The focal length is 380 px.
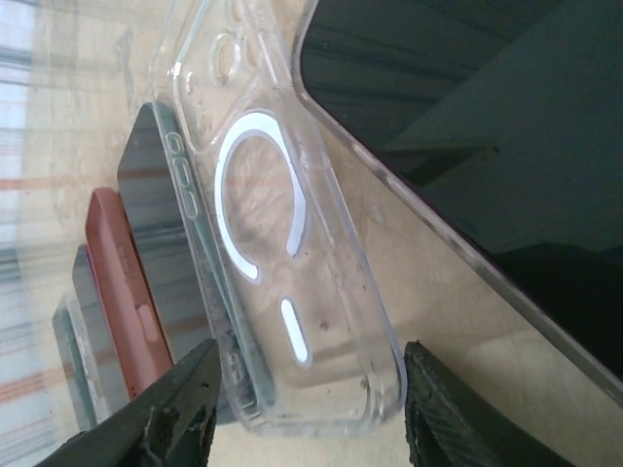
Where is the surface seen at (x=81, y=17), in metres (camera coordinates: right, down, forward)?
(-0.160, -0.149, 0.266)

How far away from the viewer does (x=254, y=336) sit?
14.8 centimetres

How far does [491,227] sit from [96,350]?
1.135ft

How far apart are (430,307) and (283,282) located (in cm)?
5.6

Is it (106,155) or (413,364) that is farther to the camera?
(106,155)

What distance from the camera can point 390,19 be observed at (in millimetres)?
79

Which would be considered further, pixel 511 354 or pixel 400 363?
pixel 400 363

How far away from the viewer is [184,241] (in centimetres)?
17.4

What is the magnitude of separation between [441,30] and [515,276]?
4.8cm

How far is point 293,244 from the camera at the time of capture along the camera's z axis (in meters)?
0.127

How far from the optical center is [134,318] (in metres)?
0.241

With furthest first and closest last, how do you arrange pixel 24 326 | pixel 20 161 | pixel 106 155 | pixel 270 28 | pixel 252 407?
pixel 24 326, pixel 20 161, pixel 106 155, pixel 252 407, pixel 270 28

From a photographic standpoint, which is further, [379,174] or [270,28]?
[270,28]

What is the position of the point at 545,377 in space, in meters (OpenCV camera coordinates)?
(0.047, 0.029, 0.075)

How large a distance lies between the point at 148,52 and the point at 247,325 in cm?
14.6

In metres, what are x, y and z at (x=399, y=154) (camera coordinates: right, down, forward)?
(0.019, -0.017, 0.082)

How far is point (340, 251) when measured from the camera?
0.367ft

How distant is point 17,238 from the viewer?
0.736 metres

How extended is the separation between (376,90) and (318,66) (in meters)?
0.020

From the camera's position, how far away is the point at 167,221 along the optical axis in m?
0.184

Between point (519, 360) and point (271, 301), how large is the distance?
8.4 cm

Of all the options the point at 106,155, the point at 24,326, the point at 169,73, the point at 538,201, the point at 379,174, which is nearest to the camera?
the point at 538,201

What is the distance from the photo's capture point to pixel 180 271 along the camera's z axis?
18.4 cm
